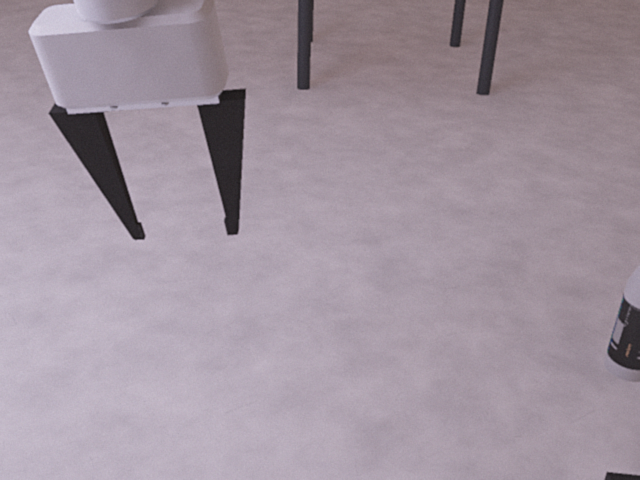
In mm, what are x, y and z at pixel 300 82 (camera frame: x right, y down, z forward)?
(-41, -329, 1480)

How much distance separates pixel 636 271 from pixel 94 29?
21.02 inches

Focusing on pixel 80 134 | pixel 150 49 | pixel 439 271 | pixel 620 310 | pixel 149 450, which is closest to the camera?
pixel 150 49

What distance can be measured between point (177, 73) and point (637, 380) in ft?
1.813

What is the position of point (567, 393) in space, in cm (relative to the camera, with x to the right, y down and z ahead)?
(24.4, 15.2, 70.0)

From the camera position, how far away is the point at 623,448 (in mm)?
639

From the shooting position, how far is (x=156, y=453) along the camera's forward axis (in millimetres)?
618

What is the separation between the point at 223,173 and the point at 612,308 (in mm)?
540

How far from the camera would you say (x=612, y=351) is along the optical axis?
0.720 m

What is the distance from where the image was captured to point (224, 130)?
477 mm

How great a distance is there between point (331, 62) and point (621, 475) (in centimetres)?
128.6

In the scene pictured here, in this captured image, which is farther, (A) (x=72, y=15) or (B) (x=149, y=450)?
(B) (x=149, y=450)

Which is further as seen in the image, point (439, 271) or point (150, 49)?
point (439, 271)

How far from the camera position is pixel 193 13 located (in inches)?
16.37

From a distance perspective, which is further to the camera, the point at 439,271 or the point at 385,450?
the point at 439,271

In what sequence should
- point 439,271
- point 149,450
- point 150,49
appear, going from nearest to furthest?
point 150,49, point 149,450, point 439,271

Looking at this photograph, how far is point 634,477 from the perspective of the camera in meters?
0.550

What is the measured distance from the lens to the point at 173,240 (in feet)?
3.068

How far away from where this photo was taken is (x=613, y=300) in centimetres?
84.3

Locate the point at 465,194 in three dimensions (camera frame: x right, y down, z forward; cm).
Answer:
(22.1, -6.9, 107.9)

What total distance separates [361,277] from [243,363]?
21.1cm

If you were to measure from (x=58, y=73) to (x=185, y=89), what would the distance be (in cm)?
7.9

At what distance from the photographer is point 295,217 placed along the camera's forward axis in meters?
1.000
